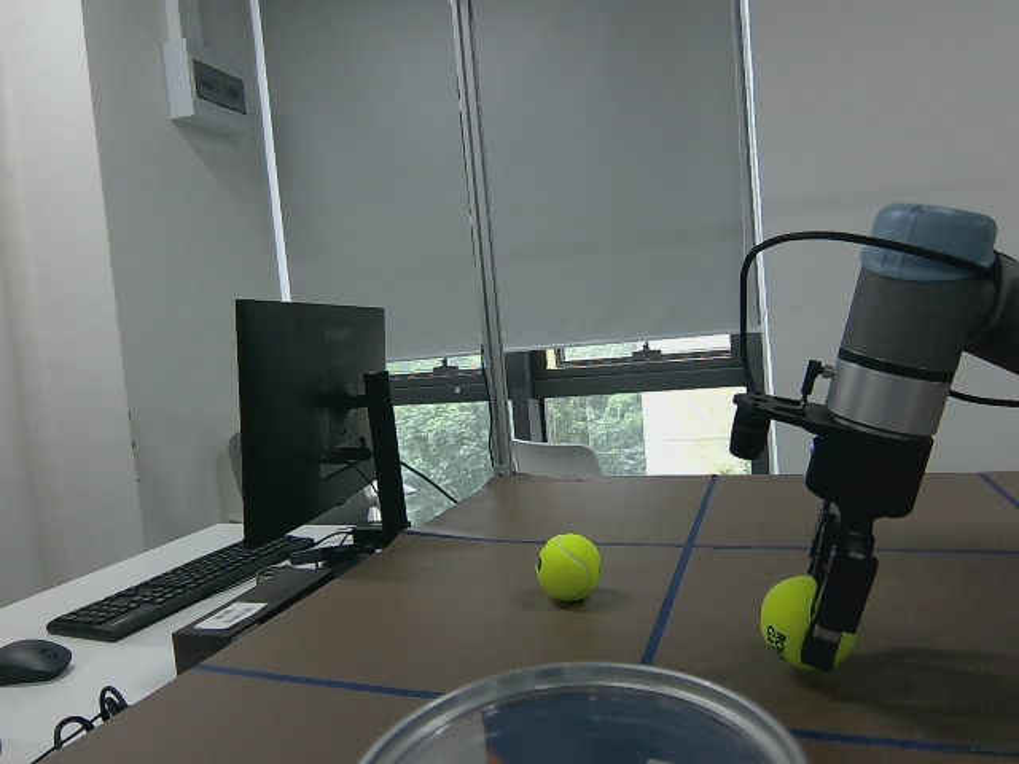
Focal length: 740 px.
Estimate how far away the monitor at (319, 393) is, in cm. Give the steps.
Actual span: about 31.1 cm
Endpoints: (317, 305), (324, 512)
Span in pixels = sqrt((324 - 317)^2 + (512 - 305)^2) = 207 px
Depth = focal length * actual span / span in pixels = 740 * 31.1 / 207 = 111.2 cm
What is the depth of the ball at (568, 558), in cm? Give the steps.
Actual span: about 6.6 cm
Endpoints: (568, 534), (568, 600)
Span in pixels = 600 - 534 = 66 px
Depth = focal length * actual span / span in pixels = 740 * 6.6 / 66 = 74.0 cm
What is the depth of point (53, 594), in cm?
124.3
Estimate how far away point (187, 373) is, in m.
2.272
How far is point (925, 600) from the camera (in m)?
0.691
